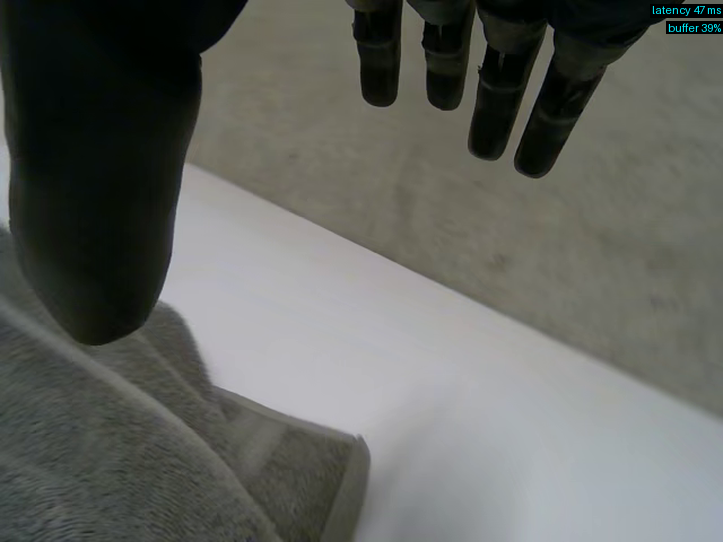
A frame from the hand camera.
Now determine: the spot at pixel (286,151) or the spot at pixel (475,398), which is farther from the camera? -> spot at pixel (286,151)
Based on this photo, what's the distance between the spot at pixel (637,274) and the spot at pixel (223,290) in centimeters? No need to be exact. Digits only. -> 52
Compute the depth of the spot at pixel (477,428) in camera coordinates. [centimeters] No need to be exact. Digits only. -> 41
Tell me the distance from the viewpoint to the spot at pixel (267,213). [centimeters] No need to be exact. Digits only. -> 79
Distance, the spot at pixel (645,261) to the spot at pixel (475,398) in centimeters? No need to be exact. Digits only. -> 31
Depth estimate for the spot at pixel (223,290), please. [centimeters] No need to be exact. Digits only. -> 50
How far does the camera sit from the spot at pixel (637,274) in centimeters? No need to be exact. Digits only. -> 57
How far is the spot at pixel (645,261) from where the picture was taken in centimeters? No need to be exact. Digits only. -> 57
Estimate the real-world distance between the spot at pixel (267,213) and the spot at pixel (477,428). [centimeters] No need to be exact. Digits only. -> 53
